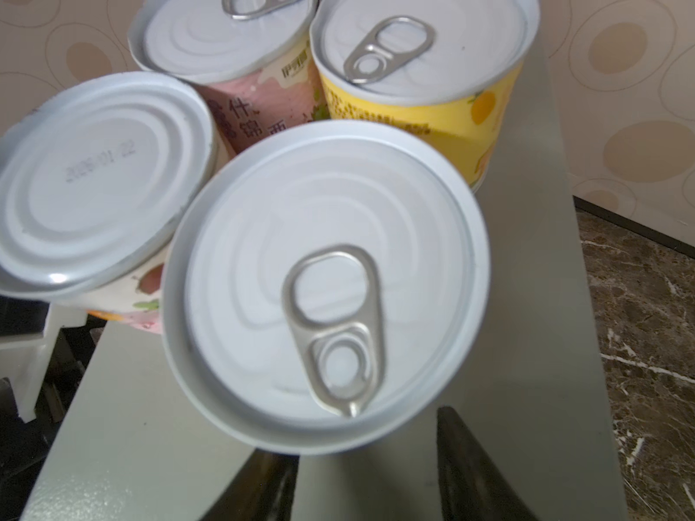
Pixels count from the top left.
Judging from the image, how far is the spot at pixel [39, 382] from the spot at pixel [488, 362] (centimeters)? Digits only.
28.9
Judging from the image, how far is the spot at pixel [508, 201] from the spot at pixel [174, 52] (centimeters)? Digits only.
14.9
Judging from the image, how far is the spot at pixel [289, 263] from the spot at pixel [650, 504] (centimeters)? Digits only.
54.0
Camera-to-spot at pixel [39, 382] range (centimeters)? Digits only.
21.6
